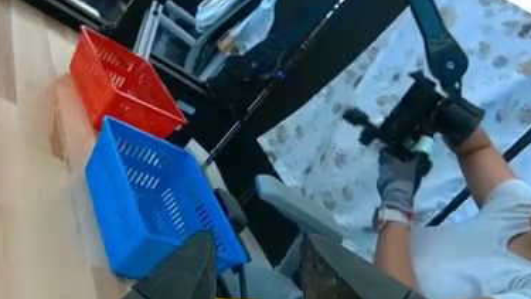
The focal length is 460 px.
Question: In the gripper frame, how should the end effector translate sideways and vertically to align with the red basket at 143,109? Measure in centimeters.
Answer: left: 10.1 cm, down: 5.4 cm

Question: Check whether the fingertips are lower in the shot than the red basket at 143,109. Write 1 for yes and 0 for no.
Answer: 1

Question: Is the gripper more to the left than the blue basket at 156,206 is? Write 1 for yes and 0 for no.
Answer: 0

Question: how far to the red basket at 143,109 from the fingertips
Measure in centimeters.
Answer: ~44.1 cm

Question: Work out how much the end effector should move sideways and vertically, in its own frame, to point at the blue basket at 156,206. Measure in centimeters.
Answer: left: 7.9 cm, down: 13.7 cm

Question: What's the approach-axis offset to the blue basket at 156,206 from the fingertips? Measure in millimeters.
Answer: ~341 mm

